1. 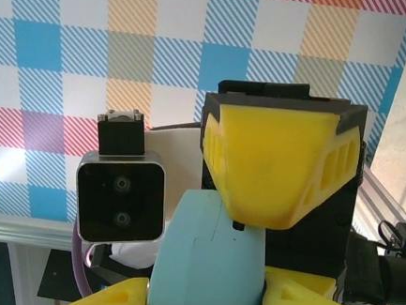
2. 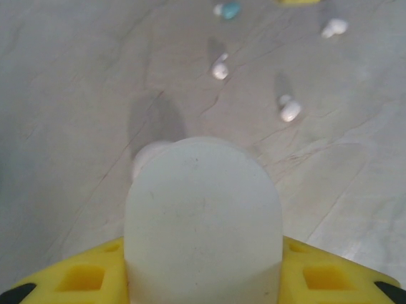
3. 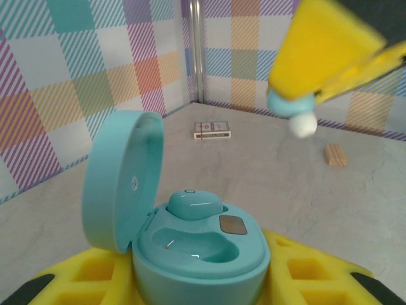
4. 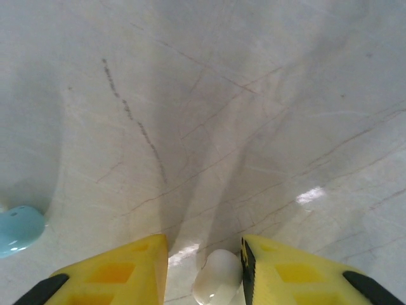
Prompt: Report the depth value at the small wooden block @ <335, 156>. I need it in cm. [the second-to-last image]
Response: 48.4 cm

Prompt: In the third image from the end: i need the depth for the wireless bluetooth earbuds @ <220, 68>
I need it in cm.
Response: 27.7 cm

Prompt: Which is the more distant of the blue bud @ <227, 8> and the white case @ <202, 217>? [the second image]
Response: the blue bud

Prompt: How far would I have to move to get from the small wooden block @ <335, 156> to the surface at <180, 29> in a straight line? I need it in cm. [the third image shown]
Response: 57.5 cm

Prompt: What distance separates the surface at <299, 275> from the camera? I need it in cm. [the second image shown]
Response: 6.4 cm

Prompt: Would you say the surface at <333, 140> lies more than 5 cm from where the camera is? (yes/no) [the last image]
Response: yes

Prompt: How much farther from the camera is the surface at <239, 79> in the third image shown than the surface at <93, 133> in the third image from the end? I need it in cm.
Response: 54.4 cm

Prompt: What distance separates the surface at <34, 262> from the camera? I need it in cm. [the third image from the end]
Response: 21.2 cm

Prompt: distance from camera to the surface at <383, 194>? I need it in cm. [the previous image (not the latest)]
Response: 40.1 cm

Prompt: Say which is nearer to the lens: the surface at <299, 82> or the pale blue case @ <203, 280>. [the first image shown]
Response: the pale blue case @ <203, 280>

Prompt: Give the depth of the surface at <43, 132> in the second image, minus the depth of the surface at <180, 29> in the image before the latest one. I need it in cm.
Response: -51.0 cm

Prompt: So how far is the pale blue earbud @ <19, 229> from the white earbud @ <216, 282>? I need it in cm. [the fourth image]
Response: 6.9 cm

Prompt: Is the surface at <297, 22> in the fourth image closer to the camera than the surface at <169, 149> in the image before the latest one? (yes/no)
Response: yes

